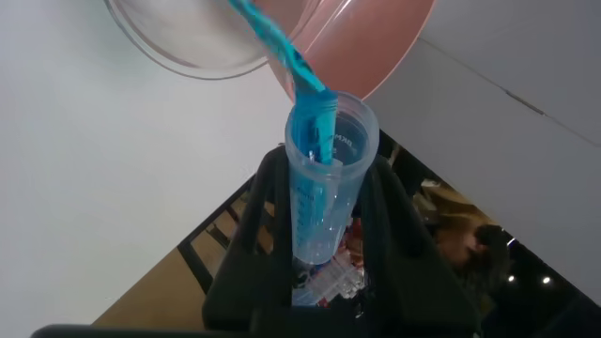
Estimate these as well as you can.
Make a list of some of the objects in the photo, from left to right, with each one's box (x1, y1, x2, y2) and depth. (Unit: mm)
1. clear glass bowl: [105, 0, 320, 80]; 217 mm
2. pink bowl: [255, 0, 434, 99]; 277 mm

